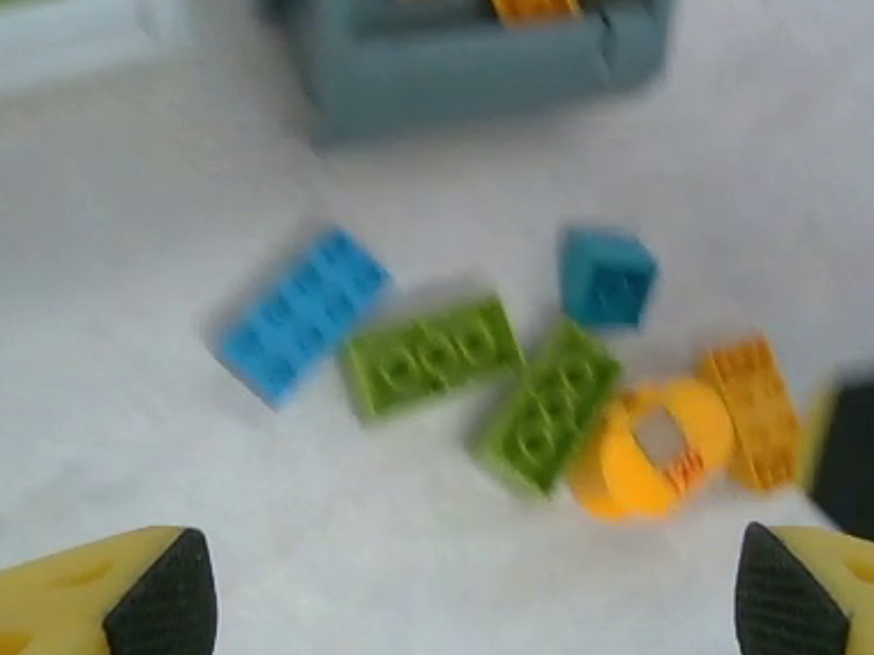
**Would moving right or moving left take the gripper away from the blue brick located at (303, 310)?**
Right

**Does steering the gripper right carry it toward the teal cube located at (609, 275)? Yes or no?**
Yes

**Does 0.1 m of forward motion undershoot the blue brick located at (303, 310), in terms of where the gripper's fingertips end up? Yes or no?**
Yes

